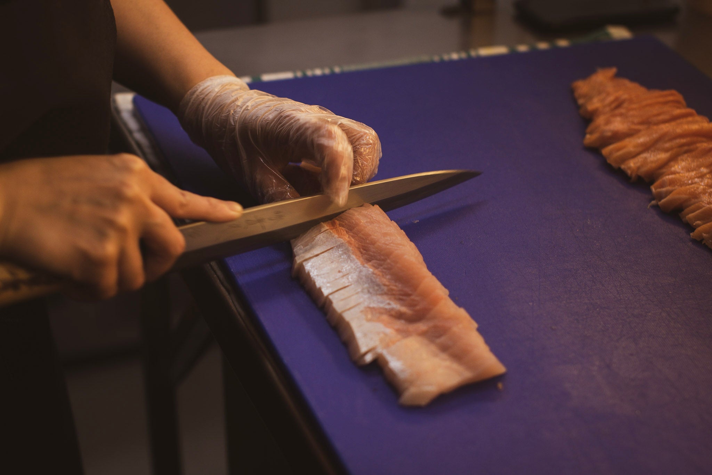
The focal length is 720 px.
### Check whether the fish fillet located at <390, 305> measures more than 18 centimeters from side to side.
no

### Tell me the distance from the camera to the fish fillet located at <390, 305>. Give it in centimetres.
50.9 centimeters or so.

### Please determine how far apart the fish fillet located at <390, 305> and the shiny metal blade located at <305, 215> are. Give it in centimetres.
Roughly 9.3 centimeters in a straight line.

### What is the depth value of the transparent plastic glove located at <277, 140> in centimetres?
Roughly 56.8 centimeters from the viewpoint.

